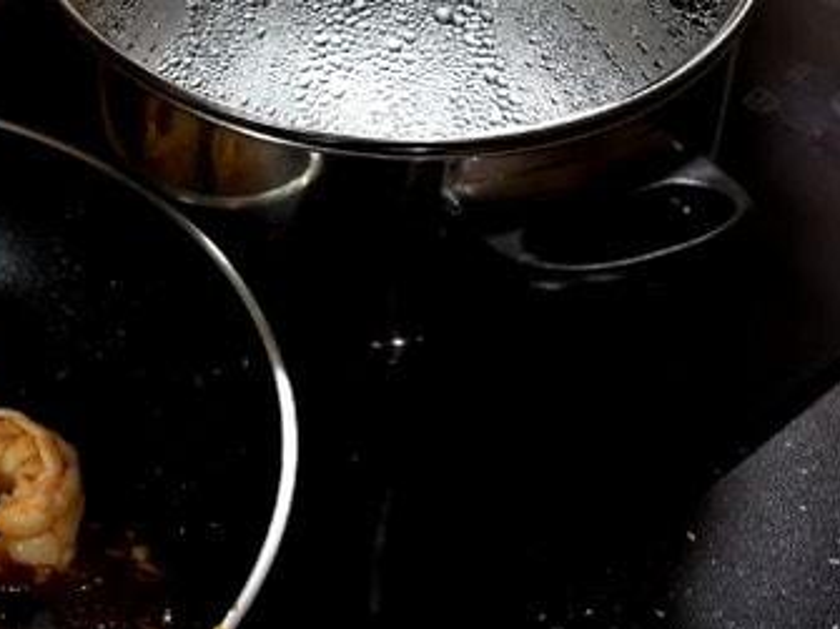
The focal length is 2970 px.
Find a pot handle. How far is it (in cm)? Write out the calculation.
Location: (628, 226)
Opposite edges: (500, 254), (748, 194)
Apparent span = sqrt((748 - 500)**2 + (254 - 194)**2) = 255 px
True span ~ 6.9 cm
Depth = focal length * true span / apparent span = 2970 * 6.9 / 255 = 80.4 cm
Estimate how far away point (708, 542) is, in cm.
79.6
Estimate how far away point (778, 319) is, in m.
0.834
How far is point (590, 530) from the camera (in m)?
0.793
